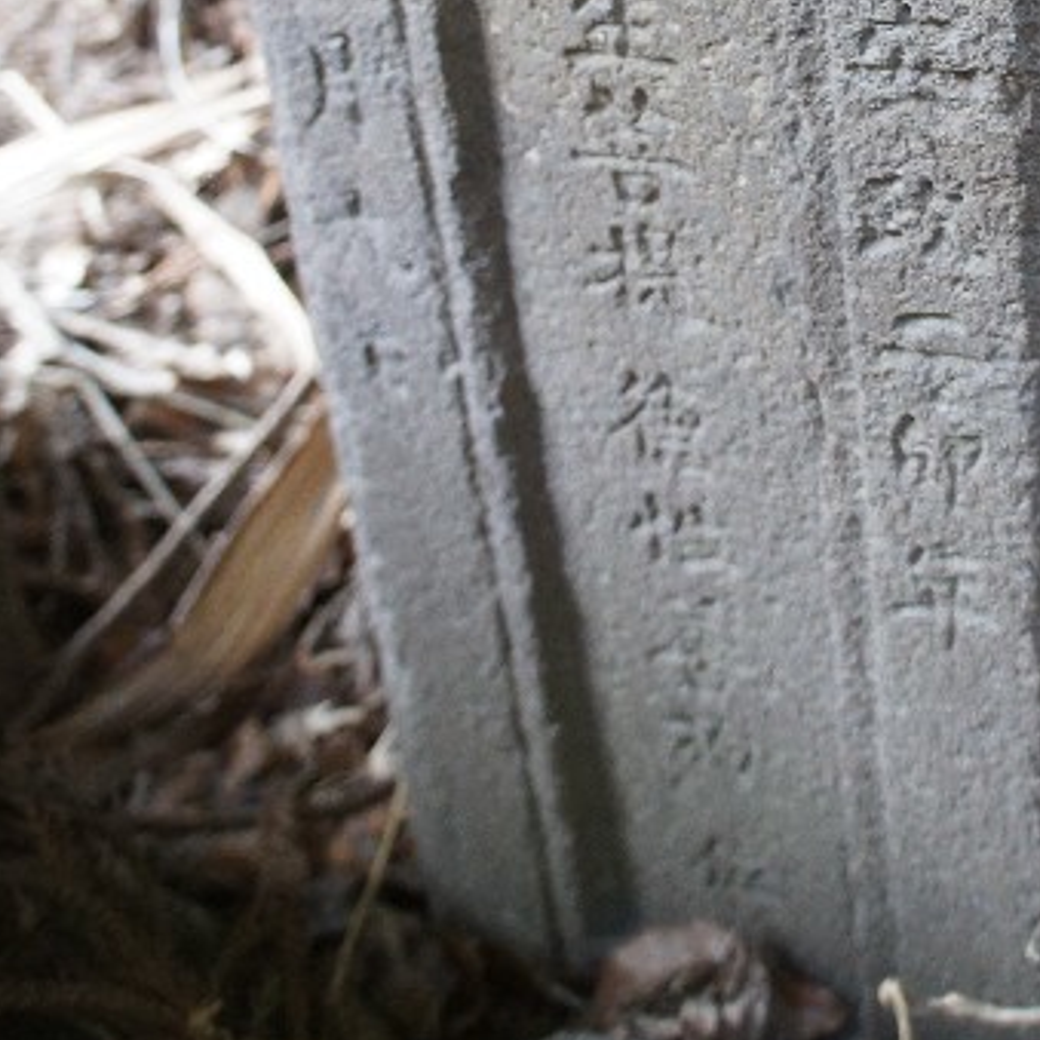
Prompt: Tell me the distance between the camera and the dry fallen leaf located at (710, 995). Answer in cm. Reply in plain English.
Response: Along the camera's viewing axis, the dry fallen leaf located at (710, 995) is 116.3 cm out.

